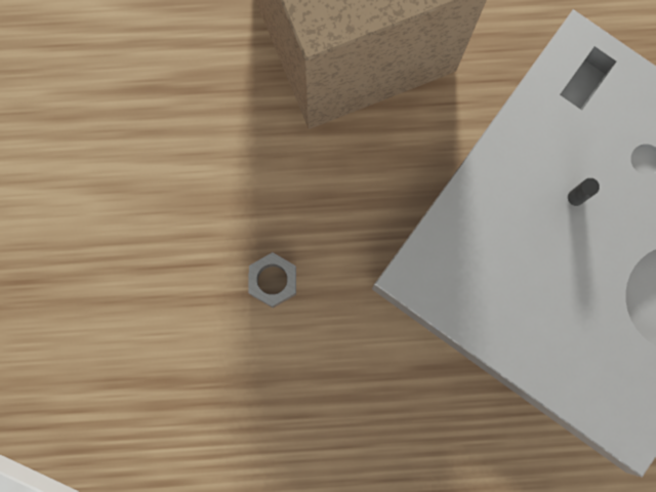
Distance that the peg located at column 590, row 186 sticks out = 0.9 inches
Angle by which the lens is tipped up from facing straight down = 8°
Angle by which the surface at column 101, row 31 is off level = 0°
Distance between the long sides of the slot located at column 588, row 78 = 0.4 inches
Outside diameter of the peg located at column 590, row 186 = 0.3 inches
